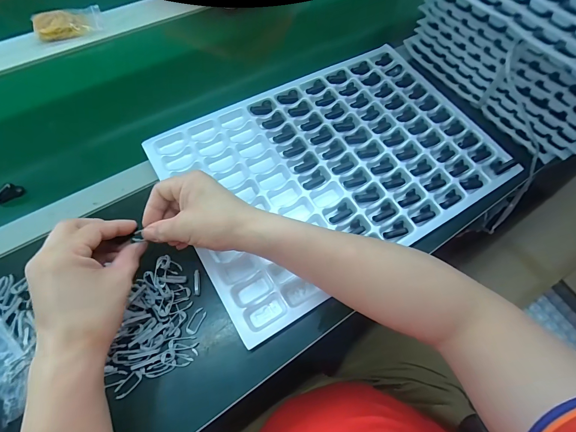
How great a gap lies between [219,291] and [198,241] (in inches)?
3.54

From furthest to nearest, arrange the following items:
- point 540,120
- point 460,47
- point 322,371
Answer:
point 322,371 > point 460,47 > point 540,120

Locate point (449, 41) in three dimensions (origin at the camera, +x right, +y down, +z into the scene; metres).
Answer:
(0.270, -0.290, 0.494)

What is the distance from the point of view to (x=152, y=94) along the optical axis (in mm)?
777

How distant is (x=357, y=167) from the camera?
0.440 meters

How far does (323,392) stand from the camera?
1.315ft

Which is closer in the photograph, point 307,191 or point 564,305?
point 307,191

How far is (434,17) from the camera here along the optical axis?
19.41 inches

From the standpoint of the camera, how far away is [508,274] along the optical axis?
2.878 feet

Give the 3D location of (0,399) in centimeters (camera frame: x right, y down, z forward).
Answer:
(-29.1, 18.5, 29.9)

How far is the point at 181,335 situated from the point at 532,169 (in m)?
0.544

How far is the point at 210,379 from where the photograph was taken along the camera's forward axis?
32.9 centimetres

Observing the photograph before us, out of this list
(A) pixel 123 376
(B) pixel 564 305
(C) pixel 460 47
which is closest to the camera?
(A) pixel 123 376

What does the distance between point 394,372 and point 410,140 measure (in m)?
0.381

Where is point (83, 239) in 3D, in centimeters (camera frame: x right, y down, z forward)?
(-18.5, 2.1, 26.8)

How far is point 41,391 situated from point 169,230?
0.160 m

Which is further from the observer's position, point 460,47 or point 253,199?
point 460,47

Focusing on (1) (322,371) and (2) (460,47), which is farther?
(1) (322,371)

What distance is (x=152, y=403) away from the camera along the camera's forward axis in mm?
315

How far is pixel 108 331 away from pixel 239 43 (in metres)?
0.686

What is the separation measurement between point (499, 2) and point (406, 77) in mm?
167

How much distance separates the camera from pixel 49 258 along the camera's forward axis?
252 mm

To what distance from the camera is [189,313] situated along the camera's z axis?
0.352m
